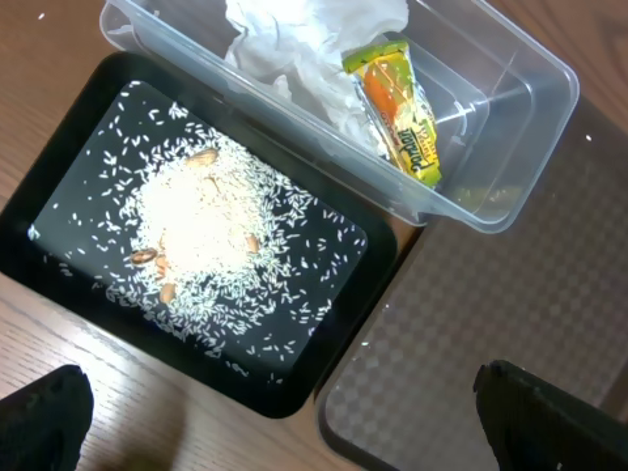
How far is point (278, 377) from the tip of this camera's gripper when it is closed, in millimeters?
298

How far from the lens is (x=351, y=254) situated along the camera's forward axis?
38.7 centimetres

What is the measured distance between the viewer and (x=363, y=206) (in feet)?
1.267

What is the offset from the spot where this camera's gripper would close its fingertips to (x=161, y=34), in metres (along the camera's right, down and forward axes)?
(-0.088, -0.161, 0.166)

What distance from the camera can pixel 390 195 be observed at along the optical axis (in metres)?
0.380

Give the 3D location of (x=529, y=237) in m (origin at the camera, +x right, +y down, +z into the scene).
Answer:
(0.212, 0.002, 0.436)

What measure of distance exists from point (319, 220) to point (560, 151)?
0.257m

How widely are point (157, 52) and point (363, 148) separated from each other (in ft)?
0.586

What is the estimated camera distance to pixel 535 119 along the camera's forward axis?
33.4 cm

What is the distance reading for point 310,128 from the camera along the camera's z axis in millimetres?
297

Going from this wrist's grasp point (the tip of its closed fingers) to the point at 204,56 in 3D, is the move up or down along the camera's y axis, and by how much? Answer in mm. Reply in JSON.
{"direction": "up", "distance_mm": 147}

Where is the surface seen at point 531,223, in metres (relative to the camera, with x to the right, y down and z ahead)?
(0.214, -0.012, 0.436)

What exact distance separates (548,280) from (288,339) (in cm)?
27.2

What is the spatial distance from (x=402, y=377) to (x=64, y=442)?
367 millimetres

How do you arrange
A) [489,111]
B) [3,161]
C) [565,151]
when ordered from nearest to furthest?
[3,161]
[489,111]
[565,151]

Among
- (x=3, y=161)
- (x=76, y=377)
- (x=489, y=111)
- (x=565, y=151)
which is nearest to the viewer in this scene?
(x=76, y=377)

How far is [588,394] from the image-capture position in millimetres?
466

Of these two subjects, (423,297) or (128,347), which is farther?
(423,297)

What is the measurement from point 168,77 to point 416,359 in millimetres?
335

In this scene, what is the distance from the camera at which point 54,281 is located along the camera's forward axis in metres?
0.320

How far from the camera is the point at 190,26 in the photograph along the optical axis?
33.9 centimetres

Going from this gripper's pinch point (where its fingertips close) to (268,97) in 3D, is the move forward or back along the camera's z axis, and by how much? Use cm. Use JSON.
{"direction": "forward", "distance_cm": 18.4}

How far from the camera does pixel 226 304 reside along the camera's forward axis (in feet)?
1.182

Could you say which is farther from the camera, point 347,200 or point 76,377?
point 347,200

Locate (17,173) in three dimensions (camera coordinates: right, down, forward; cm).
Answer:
(-23.3, -4.9, 31.5)

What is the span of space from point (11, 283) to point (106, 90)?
17.1 cm
